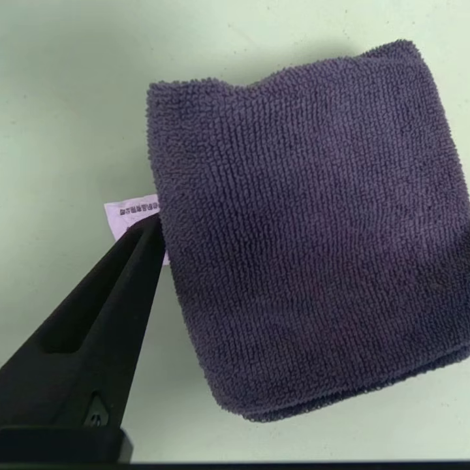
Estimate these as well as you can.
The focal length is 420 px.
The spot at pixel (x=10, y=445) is 4 in above the table.
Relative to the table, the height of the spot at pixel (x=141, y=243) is 2 in.
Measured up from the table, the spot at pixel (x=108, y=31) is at 0 in.
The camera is 6 in above the table.
